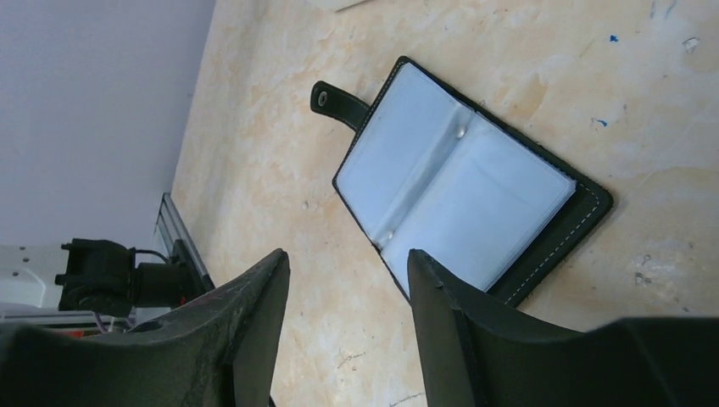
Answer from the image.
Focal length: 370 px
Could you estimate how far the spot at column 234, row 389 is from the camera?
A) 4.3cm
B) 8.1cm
B)

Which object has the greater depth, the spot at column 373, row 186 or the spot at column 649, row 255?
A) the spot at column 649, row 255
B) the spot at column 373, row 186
B)

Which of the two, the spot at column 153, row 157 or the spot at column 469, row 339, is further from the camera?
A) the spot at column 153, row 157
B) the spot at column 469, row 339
A)

